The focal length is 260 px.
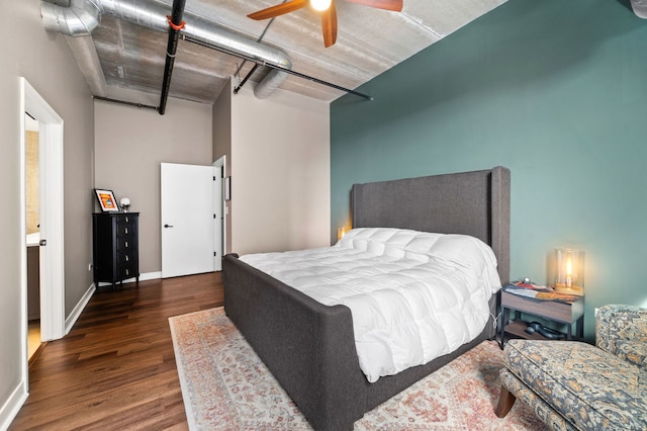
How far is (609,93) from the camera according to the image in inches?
79.3

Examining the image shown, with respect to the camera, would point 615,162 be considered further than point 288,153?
No

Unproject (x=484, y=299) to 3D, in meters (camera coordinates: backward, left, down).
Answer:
(-2.20, -1.34, 0.70)

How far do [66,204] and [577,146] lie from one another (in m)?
4.82

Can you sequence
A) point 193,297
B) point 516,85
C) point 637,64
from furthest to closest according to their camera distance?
1. point 193,297
2. point 516,85
3. point 637,64

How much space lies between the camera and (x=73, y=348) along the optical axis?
90.0 inches

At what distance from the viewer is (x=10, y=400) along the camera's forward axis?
5.02ft

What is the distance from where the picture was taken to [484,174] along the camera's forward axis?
2643mm

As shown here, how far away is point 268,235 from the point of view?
438 centimetres

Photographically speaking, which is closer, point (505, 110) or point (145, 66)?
point (505, 110)

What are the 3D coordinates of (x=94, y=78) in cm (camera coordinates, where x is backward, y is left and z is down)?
(-358, 310, -185)

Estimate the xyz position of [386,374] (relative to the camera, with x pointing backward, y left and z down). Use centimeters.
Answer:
(-147, -35, 89)

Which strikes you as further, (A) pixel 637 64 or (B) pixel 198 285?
(B) pixel 198 285

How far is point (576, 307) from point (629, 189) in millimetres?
935

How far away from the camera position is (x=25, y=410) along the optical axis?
160 cm

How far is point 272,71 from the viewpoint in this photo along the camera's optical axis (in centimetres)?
365

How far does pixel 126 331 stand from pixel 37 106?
209 centimetres

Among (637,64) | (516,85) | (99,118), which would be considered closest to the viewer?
(637,64)

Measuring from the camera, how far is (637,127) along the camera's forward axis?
1.89 meters

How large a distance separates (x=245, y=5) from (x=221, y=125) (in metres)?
2.24

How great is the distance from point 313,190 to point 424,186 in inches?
86.8

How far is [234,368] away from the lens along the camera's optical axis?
6.56 feet

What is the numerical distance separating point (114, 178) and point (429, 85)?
16.3 feet
